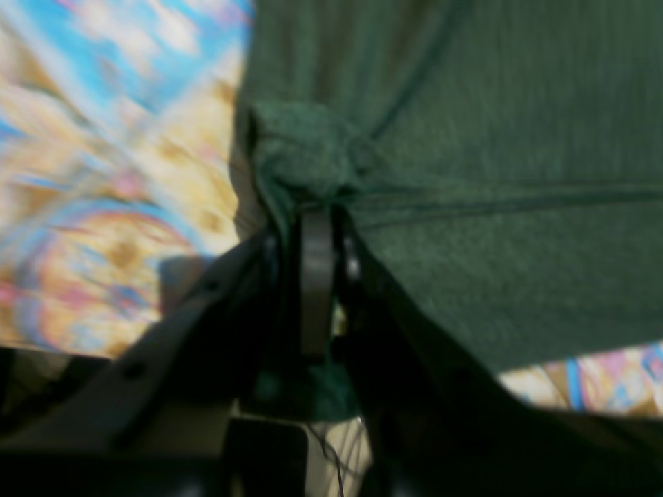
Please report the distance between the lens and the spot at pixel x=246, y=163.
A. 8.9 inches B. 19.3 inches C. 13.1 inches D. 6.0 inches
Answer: D
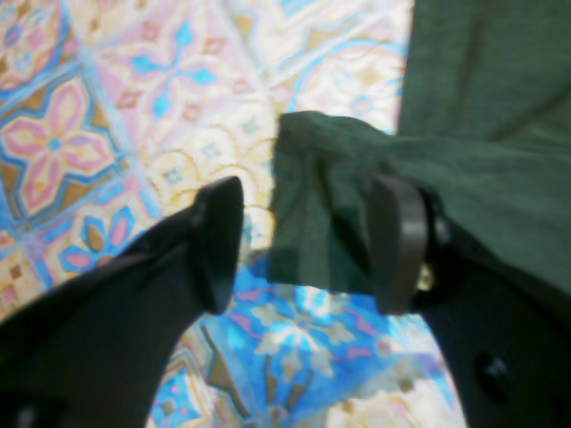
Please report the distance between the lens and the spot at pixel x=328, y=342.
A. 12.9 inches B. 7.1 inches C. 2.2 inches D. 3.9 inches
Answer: B
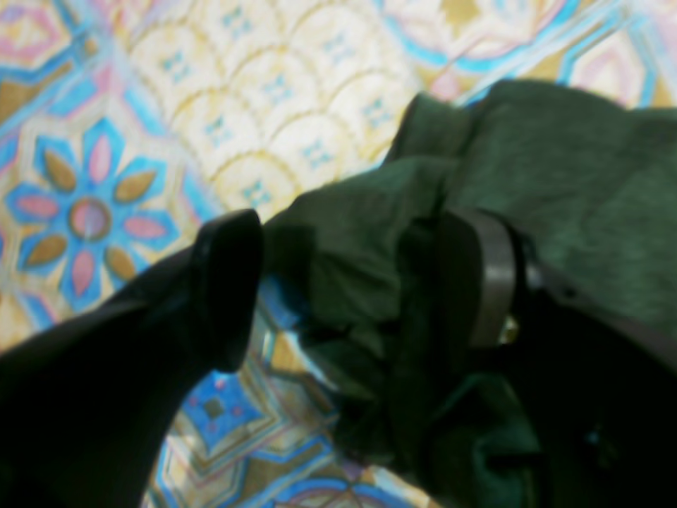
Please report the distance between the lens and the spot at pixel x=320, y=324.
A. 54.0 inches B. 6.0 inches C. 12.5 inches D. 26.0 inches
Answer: B
